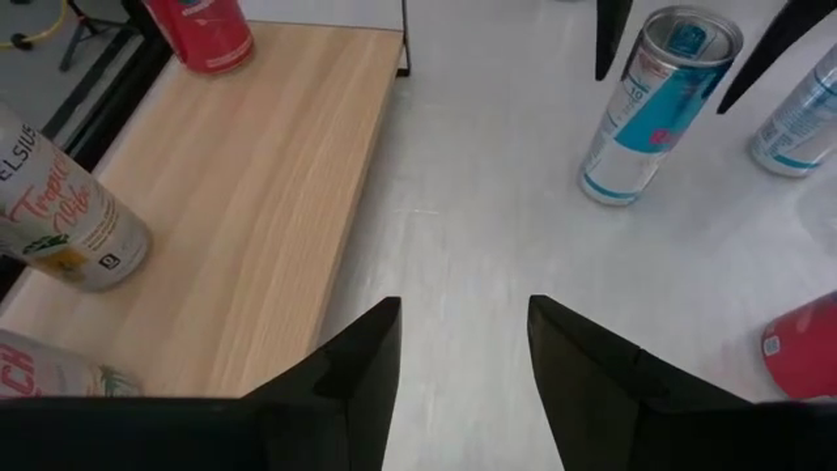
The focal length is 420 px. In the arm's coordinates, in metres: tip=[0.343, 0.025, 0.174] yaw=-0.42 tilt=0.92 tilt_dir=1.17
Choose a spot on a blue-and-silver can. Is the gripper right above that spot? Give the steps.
Blue-and-silver can: at (794, 139)
Spot straight below the gripper: (448, 427)
Offset right in the image ~ 0.270 m
Offset up in the image ~ 0.195 m
Image right, in the arm's axes = (cos(yaw), sin(yaw)) = (cos(-0.42), sin(-0.42)) = (0.913, -0.408)
Image up, in the arm's axes = (-sin(yaw), cos(yaw)) = (0.408, 0.913)
Move = offset right * image right + offset up * image up = 0.270 * (0.913, -0.408) + 0.195 * (0.408, 0.913) = (0.326, 0.068) m
Goal = tip + move = (0.343, 0.025) + (0.326, 0.068) = (0.669, 0.093) m
Distance to move = sqrt(0.326**2 + 0.068**2) = 0.333 m
Lined up (within 0.02 m)? 0.333 >= 0.02, so no
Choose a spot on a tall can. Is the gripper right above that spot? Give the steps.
Tall can: at (689, 41)
Spot straight below the gripper: (448, 427)
Offset right in the image ~ 0.142 m
Offset up in the image ~ 0.184 m
Image right, in the arm's axes = (cos(yaw), sin(yaw)) = (cos(-0.42), sin(-0.42)) = (0.913, -0.408)
Image up, in the arm's axes = (-sin(yaw), cos(yaw)) = (0.408, 0.913)
Move = offset right * image right + offset up * image up = 0.142 * (0.913, -0.408) + 0.184 * (0.408, 0.913) = (0.205, 0.110) m
Goal = tip + move = (0.343, 0.025) + (0.205, 0.110) = (0.548, 0.135) m
Distance to move = sqrt(0.205**2 + 0.110**2) = 0.233 m
Lined up (within 0.02 m)? 0.233 >= 0.02, so no
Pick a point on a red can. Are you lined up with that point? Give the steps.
Red can: at (204, 26)
Spot straight below the gripper: (448, 427)
Offset right in the image ~ -0.179 m
Offset up in the image ~ 0.265 m
Image right, in the arm's axes = (cos(yaw), sin(yaw)) = (cos(-0.42), sin(-0.42)) = (0.913, -0.408)
Image up, in the arm's axes = (-sin(yaw), cos(yaw)) = (0.408, 0.913)
Move = offset right * image right + offset up * image up = -0.179 * (0.913, -0.408) + 0.265 * (0.408, 0.913) = (-0.055, 0.315) m
Goal = tip + move = (0.343, 0.025) + (-0.055, 0.315) = (0.288, 0.340) m
Distance to move = sqrt((-0.055)**2 + 0.315**2) = 0.320 m
Lined up (within 0.02 m)? 0.320 >= 0.02, so no
